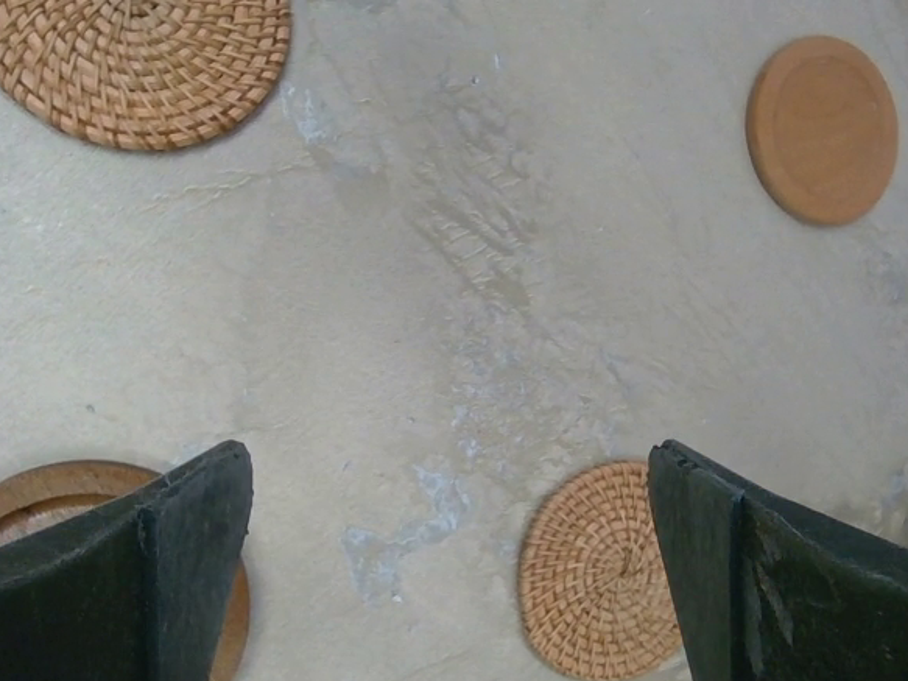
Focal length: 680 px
The forward distance from the fingertips along the tool axis to the ringed coaster @ (47,494) is 1 inch.
To line the gripper up with the ringed coaster @ (47,494), it needs to move 5 inches to the left.
To reach the woven coaster @ (592,585), the hand has to go right.
Looking through the camera, the woven coaster @ (592,585) is about 12 inches away.
